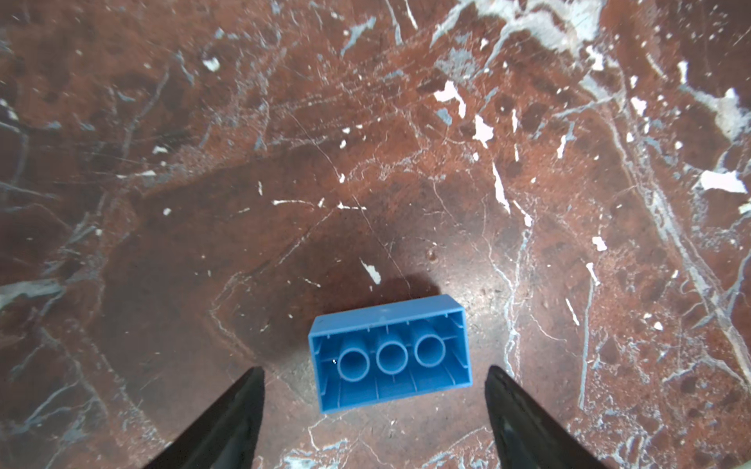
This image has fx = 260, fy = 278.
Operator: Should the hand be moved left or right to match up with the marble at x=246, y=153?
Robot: Left.
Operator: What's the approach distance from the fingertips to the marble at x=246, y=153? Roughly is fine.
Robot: 6 centimeters.
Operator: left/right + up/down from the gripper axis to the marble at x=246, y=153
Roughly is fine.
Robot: Left by 6 centimeters, up by 6 centimeters.
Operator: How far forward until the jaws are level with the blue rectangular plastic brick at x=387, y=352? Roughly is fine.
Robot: 2 centimeters.
